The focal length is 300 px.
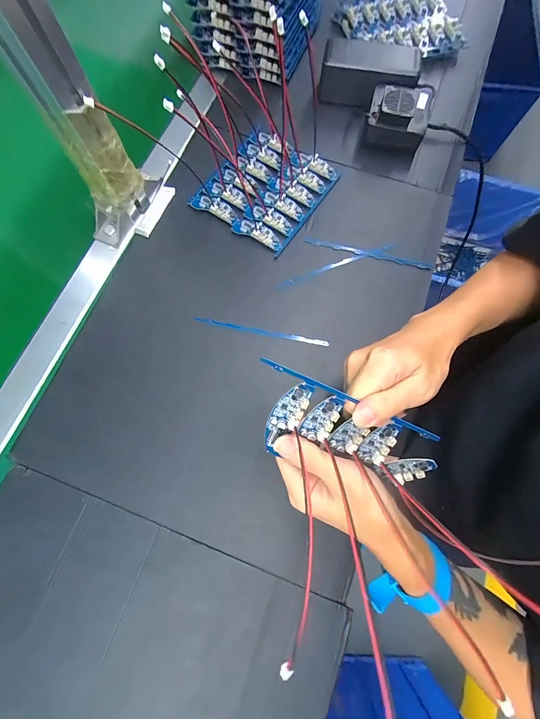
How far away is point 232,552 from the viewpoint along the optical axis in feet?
0.958

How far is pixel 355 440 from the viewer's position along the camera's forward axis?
0.792 feet

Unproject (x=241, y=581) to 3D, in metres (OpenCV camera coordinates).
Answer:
(-0.027, 0.206, 0.283)

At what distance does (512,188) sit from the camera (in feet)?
2.995

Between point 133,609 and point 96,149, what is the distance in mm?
442

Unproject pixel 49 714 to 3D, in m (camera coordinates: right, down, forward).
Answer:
(-0.191, 0.308, 0.264)

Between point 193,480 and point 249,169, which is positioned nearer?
point 193,480

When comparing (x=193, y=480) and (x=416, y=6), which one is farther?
(x=416, y=6)

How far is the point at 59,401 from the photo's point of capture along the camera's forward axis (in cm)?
32.9

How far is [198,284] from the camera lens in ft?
1.270

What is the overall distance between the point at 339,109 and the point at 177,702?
0.706 meters

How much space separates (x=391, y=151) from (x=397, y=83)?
82 mm

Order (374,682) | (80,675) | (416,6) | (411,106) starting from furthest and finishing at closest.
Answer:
(374,682) > (416,6) > (411,106) > (80,675)

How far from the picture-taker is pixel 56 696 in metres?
0.268

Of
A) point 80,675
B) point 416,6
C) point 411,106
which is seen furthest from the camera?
point 416,6

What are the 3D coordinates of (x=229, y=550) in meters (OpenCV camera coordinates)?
(-0.039, 0.183, 0.293)

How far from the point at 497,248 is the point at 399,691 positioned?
1353 mm

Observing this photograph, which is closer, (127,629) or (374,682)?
(127,629)

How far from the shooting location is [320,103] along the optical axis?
44.4 centimetres

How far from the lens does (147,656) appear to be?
0.893 ft

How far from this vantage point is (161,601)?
0.932 feet

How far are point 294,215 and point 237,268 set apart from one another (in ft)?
0.330

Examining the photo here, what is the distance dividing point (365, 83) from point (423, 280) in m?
0.285
